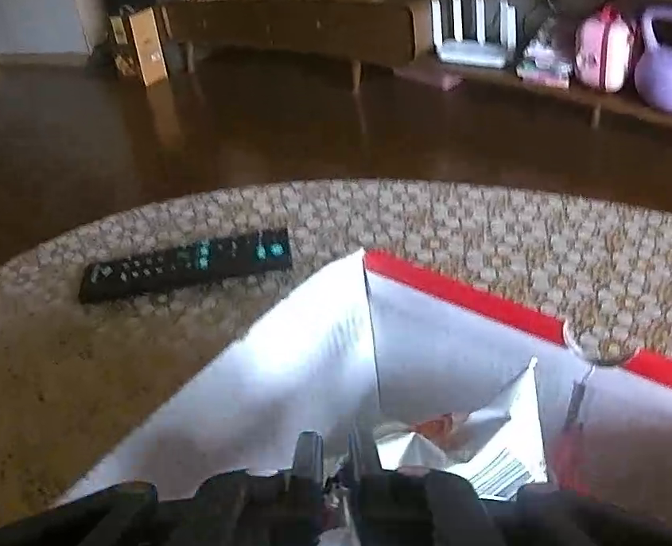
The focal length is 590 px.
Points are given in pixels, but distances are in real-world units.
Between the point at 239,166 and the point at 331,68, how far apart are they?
28.34 inches

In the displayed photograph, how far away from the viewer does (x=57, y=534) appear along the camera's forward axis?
0.07 m

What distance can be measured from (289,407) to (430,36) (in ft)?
5.38

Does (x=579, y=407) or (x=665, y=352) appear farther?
(x=665, y=352)

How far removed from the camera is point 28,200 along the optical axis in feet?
5.49

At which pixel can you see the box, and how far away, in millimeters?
(487, 357), 234 millimeters

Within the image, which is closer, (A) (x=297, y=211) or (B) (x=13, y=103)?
(A) (x=297, y=211)

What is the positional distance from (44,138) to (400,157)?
1.41 meters

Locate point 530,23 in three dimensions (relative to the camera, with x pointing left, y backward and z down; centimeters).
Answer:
(-55.2, -152.9, -71.8)

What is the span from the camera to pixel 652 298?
0.35 metres

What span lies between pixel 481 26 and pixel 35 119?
183.9cm

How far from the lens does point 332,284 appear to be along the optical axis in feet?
0.80

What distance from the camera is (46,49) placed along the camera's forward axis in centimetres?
286.4

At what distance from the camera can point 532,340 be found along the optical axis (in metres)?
0.21

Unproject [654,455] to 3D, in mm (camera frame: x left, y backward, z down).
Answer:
(-126, -201, 70)

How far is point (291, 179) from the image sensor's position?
4.891ft

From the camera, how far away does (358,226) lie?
1.479 ft

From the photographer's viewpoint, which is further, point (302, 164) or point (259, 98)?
point (259, 98)

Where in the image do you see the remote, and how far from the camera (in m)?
[188,262], 0.410 m
